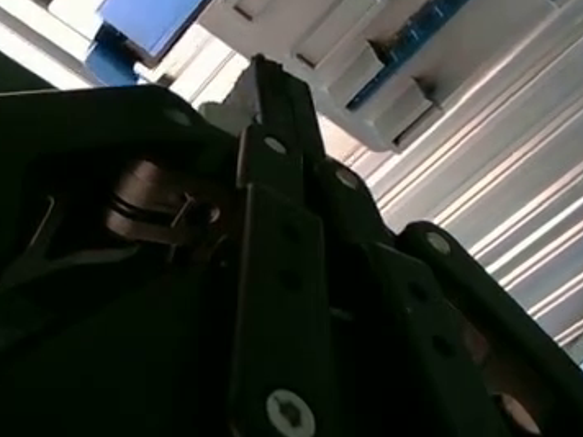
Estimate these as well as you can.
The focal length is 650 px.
> If I'm looking through this camera, how far away is pixel (194, 85)? Roughly is fine.
Approximately 358 mm
> If I'm looking through this camera, how far away is pixel (202, 195)? Roughly is fine.
Approximately 111 mm
> If I'm looking through this camera, how far away is pixel (269, 247)? Roughly is fine.
Approximately 91 mm
> If I'm looking through this camera, how far away is pixel (472, 22)? Roughly is fine.
Approximately 345 mm
> If I'm looking through this camera, how far away is pixel (221, 156)? Roughly is fine.
Approximately 119 mm
> If I'm looking through this camera, how far away is pixel (357, 195)? Roughly is fine.
Approximately 127 mm
